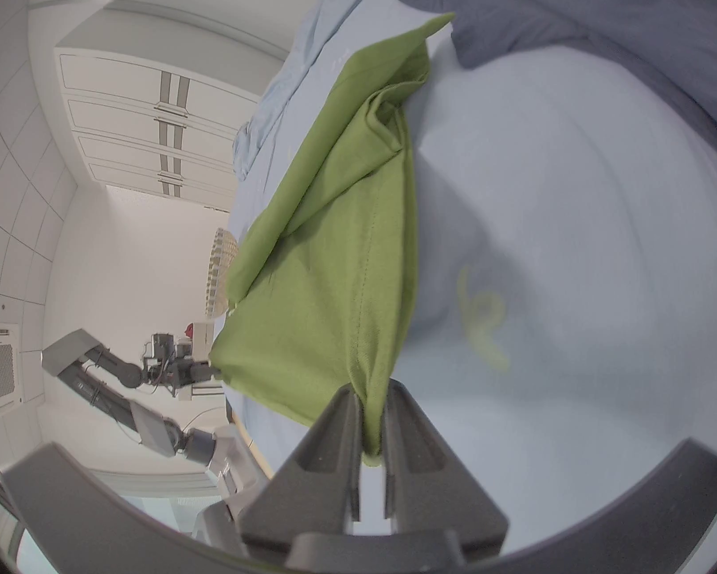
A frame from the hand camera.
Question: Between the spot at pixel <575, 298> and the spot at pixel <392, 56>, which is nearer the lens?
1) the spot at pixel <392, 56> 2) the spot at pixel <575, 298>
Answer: 2)

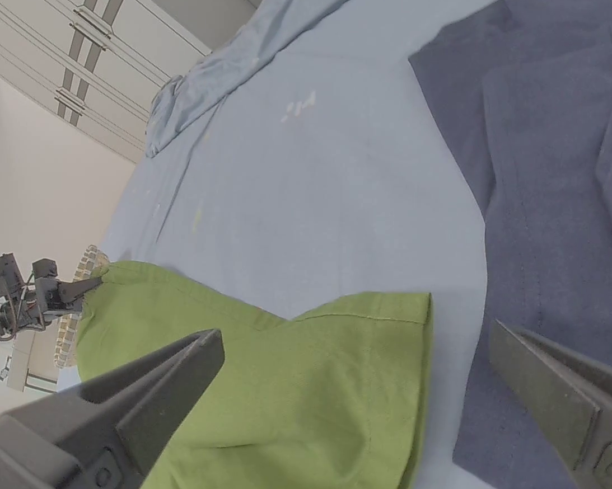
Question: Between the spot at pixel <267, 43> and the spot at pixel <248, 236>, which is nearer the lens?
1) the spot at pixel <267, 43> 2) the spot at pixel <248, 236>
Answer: 2)

